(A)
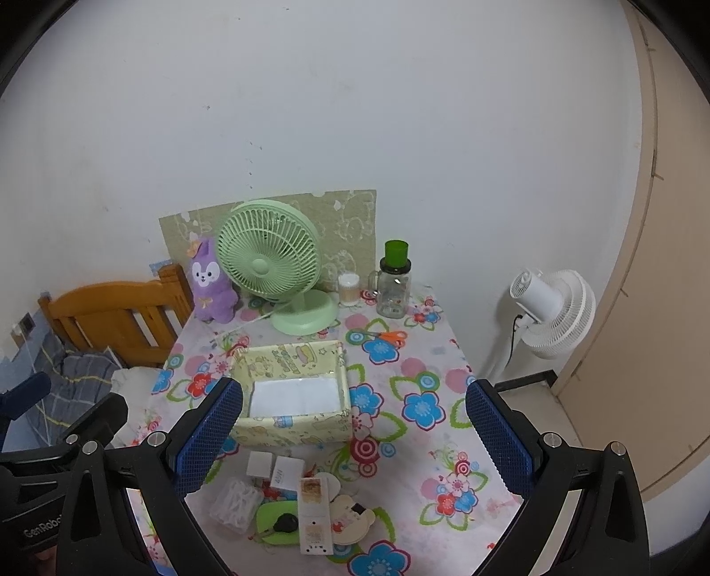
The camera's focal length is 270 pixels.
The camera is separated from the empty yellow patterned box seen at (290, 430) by 14.3 inches.
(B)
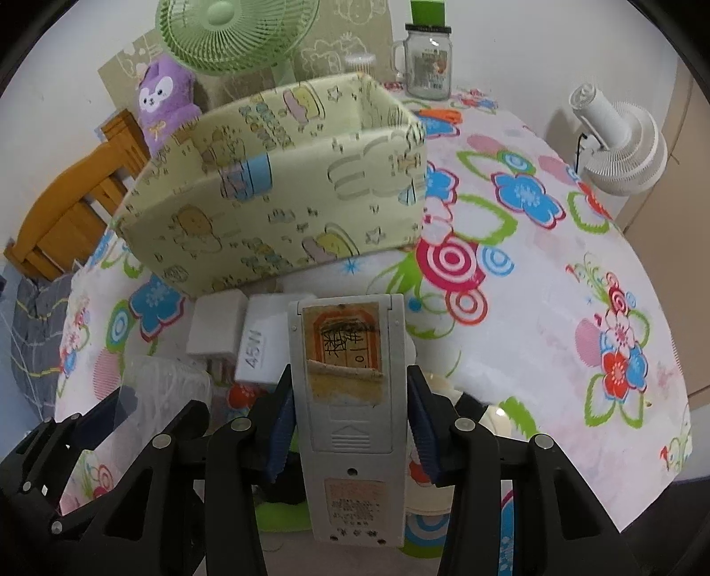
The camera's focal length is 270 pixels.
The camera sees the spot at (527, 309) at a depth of 6.5 inches.
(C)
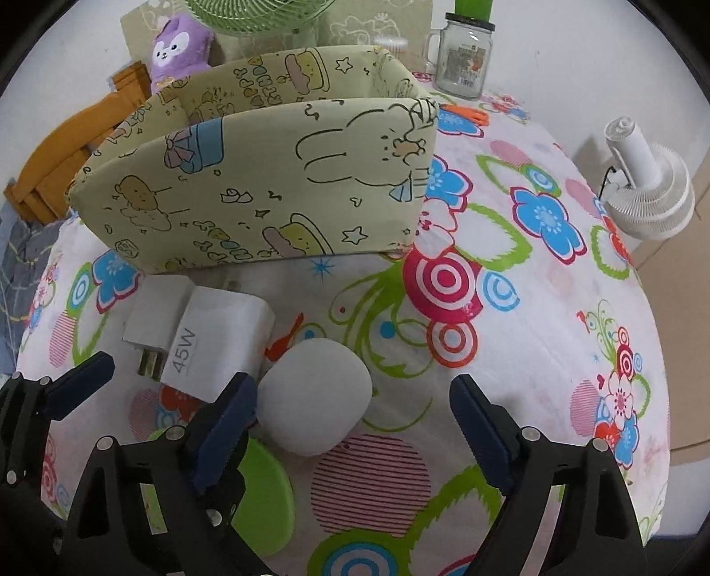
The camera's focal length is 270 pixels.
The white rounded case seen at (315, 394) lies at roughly 4.5 inches from the camera.
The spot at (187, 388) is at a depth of 4.2 inches.
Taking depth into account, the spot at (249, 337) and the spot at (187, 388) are 1.6 inches apart.
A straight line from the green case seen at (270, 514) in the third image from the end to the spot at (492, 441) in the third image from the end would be 15.1 inches long.
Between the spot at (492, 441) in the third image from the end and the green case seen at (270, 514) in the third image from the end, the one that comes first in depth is the spot at (492, 441) in the third image from the end.
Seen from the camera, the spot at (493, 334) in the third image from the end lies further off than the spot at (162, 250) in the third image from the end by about 12.2 inches.
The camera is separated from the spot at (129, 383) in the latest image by 5.1 inches.
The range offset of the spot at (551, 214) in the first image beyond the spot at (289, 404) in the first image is 8.1 inches.
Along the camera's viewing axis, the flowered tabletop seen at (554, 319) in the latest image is 5.6 inches out.
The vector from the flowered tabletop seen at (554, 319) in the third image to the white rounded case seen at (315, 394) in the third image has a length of 6.0 inches.
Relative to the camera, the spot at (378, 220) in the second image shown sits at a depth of 6.6 inches.
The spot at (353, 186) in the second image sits 5.5 inches from the camera.
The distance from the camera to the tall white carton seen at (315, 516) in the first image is 11.2 inches.
